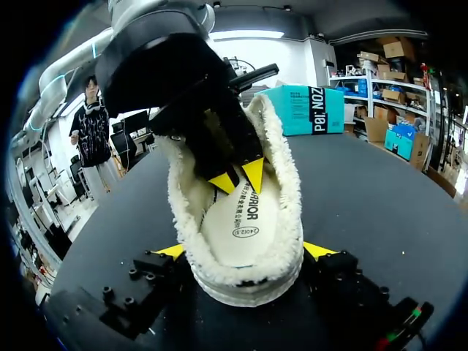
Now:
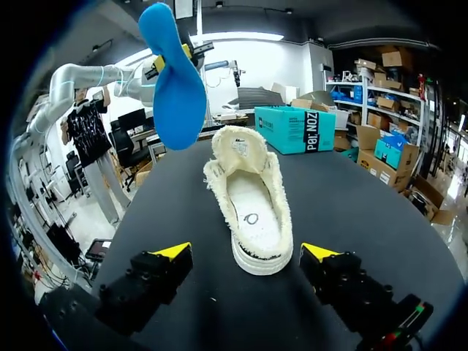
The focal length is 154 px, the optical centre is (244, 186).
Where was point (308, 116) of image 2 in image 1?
[313, 91]
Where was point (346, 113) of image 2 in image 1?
[353, 106]
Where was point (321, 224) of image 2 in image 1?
[347, 211]
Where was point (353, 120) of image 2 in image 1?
[359, 114]
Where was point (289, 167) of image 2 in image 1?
[295, 146]
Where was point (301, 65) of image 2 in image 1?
[304, 61]
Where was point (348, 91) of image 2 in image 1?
[352, 86]
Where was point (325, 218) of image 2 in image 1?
[351, 202]
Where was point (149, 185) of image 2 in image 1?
[130, 175]
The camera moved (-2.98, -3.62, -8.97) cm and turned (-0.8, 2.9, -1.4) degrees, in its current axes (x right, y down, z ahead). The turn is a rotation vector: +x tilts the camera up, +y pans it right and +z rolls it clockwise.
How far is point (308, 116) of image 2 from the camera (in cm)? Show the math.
Same point in image 1: (313, 91)
Lens distortion: too large to triangulate
Depth by eye ≈ 43.6 cm
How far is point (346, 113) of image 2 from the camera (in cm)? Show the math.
Same point in image 1: (353, 106)
Lens distortion: too large to triangulate
Depth by eye ≈ 155.9 cm
